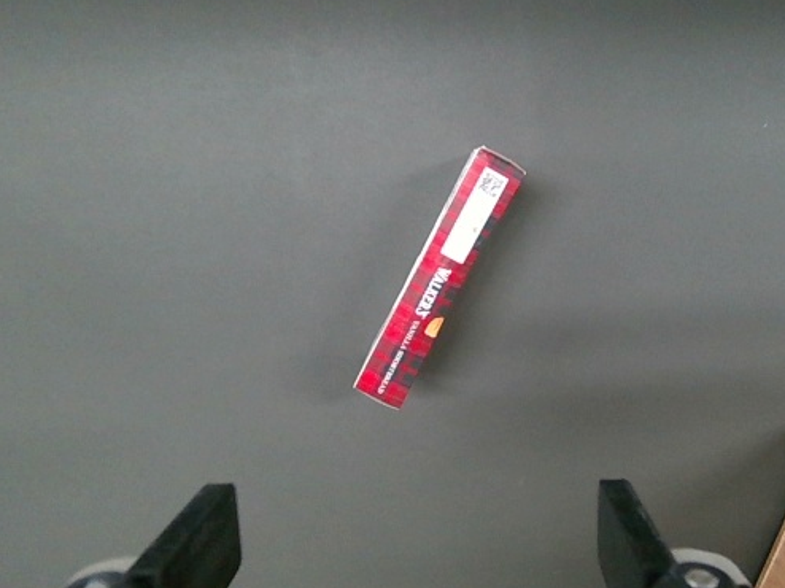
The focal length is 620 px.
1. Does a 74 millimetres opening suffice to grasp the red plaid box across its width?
yes
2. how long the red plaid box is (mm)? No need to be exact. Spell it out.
two hundred fifteen millimetres
